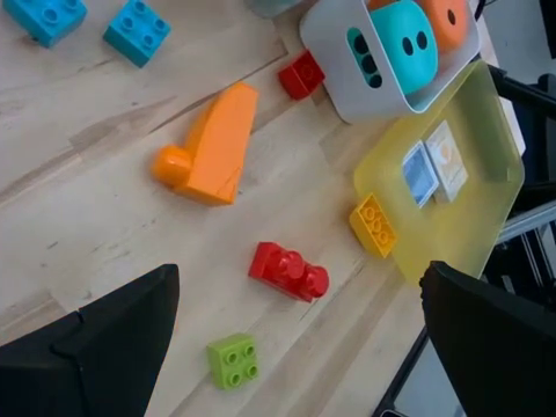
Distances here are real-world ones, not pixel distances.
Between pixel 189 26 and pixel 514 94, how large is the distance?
0.450 meters

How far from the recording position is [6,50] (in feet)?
0.722

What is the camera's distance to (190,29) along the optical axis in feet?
0.983

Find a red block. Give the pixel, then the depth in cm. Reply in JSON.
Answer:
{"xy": [287, 269], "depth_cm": 29.8}

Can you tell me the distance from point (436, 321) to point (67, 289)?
221 millimetres

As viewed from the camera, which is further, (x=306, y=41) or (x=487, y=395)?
(x=306, y=41)

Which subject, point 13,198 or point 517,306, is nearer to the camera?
point 517,306

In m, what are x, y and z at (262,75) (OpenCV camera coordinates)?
(-0.015, -0.120, 0.341)

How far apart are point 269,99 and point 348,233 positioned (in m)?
0.160

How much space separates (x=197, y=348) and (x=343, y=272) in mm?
172

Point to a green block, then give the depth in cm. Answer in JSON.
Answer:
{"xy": [235, 359], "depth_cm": 27.9}

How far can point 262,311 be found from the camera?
1.060ft

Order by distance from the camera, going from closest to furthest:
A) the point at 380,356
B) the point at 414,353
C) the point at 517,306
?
the point at 517,306 < the point at 380,356 < the point at 414,353

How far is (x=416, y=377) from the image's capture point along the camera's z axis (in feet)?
1.486

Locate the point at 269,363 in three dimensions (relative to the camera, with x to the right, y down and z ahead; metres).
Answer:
(-0.008, 0.135, 0.325)

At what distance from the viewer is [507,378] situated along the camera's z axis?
0.072m

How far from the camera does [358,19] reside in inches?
12.47

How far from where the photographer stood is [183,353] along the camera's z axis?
0.907ft

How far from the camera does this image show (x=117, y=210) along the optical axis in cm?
25.5
